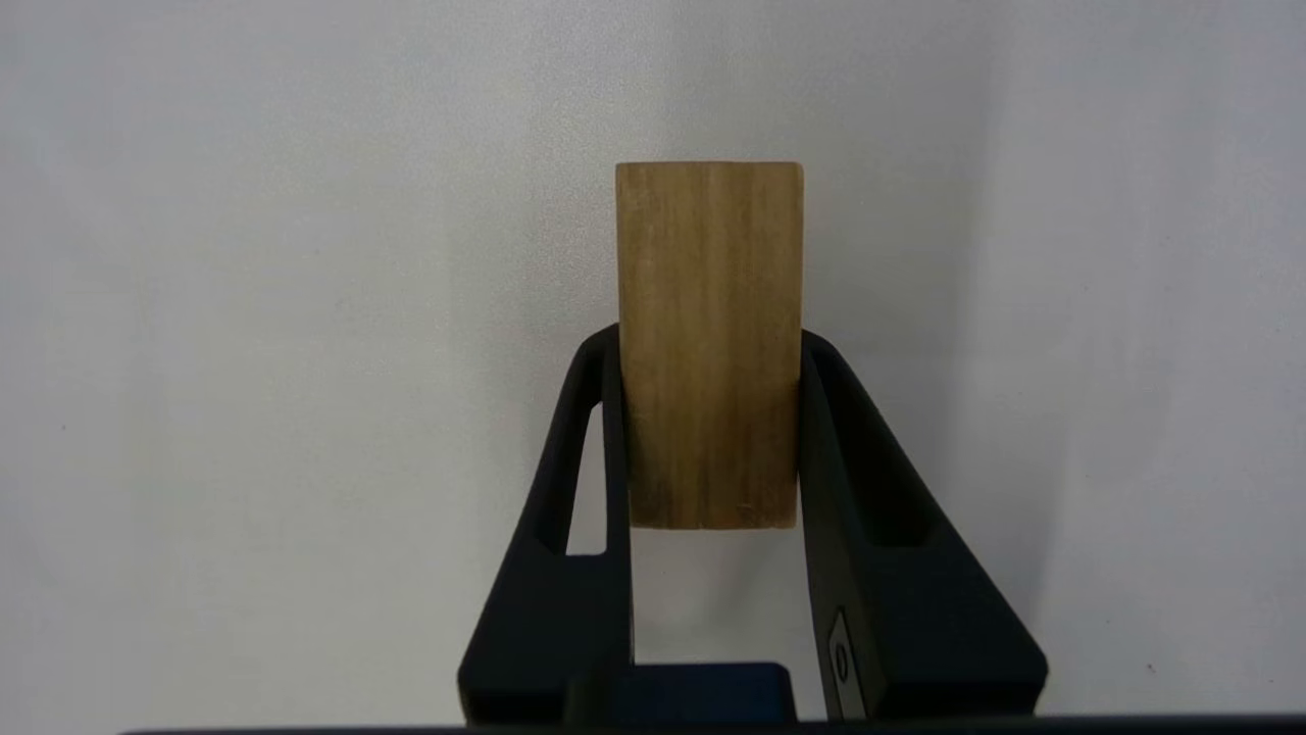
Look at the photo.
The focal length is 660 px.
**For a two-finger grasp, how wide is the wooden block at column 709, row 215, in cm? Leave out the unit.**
2.7

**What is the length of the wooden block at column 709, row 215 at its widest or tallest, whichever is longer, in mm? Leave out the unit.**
57

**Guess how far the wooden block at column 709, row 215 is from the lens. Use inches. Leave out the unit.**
3.8

